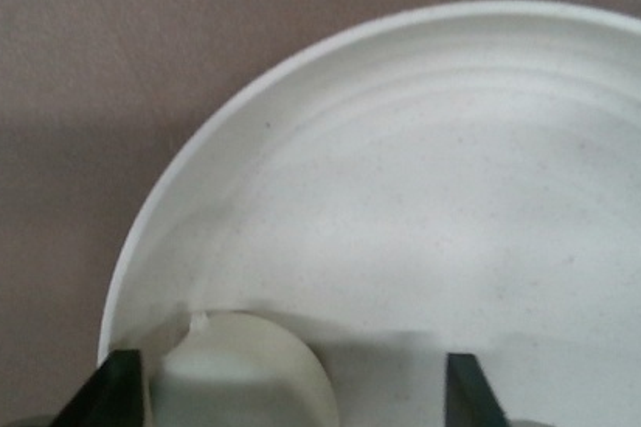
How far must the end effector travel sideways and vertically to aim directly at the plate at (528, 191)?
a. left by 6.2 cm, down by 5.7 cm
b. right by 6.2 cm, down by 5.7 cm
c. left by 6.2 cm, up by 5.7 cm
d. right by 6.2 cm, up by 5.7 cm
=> d.
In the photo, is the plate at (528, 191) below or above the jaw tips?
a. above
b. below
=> a.
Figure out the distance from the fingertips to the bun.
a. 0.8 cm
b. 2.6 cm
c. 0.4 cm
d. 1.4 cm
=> b.
